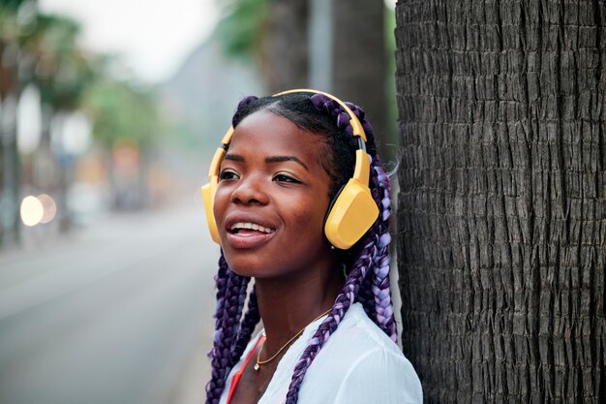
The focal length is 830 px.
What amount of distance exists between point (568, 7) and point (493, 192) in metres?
0.50

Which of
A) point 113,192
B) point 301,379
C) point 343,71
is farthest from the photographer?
point 113,192

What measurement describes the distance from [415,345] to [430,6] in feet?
3.02

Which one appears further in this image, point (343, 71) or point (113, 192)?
point (113, 192)

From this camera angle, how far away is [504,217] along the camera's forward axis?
2.12m

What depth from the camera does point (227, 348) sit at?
2479mm

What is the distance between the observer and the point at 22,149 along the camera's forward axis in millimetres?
57625

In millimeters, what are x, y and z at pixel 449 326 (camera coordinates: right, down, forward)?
(386, 329, 2191)

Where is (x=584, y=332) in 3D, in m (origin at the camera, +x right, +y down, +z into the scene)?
(0.70, 0.32, 2.07)

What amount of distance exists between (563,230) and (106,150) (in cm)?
6545

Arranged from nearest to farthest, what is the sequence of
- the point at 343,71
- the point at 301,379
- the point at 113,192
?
the point at 301,379 → the point at 343,71 → the point at 113,192

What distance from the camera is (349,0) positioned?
27.0 ft

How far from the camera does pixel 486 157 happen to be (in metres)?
2.13

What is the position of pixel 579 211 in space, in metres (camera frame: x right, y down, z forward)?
(0.69, 0.02, 2.08)

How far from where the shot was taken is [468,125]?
2158 millimetres

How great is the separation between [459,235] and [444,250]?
57 millimetres

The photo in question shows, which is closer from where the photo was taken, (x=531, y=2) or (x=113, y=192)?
(x=531, y=2)

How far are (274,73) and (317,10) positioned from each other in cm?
233

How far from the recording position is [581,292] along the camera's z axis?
2072 millimetres

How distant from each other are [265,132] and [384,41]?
22.7 ft

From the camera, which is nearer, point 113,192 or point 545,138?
point 545,138

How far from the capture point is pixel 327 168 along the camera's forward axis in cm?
210

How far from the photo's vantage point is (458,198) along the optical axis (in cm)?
219
